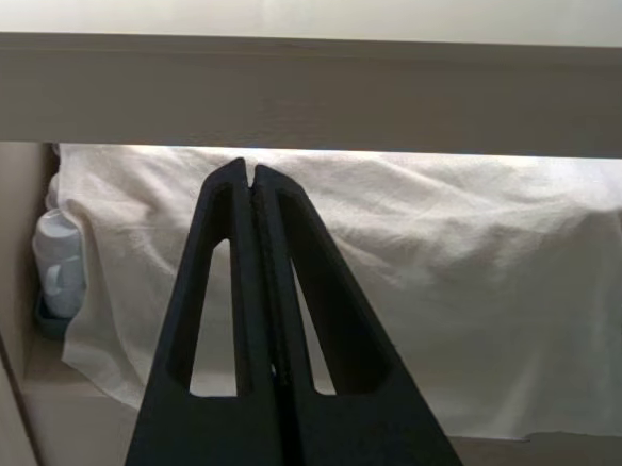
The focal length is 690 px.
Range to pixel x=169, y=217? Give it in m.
Pixel x=169, y=217 sits about 0.810 m away.
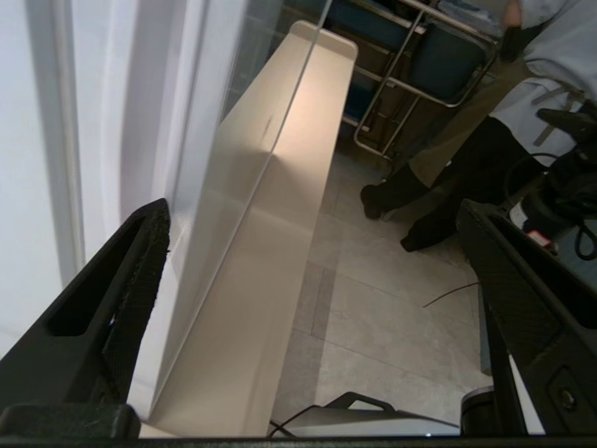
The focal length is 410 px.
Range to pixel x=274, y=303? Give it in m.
Pixel x=274, y=303 sits about 0.412 m away.
